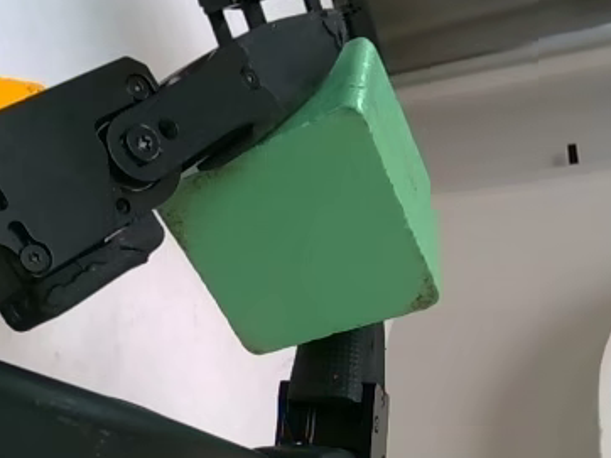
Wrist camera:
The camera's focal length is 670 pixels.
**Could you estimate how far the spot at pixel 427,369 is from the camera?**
Somewhere near 42.2 inches.

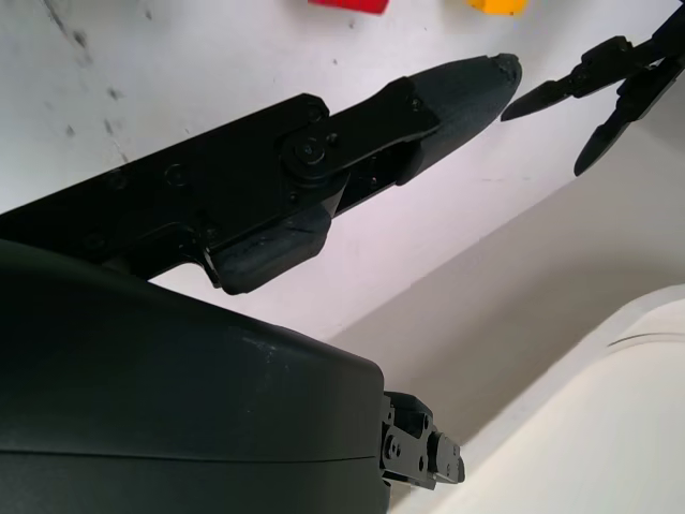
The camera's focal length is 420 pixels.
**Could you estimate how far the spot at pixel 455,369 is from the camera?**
Somewhere near 36.2 inches.

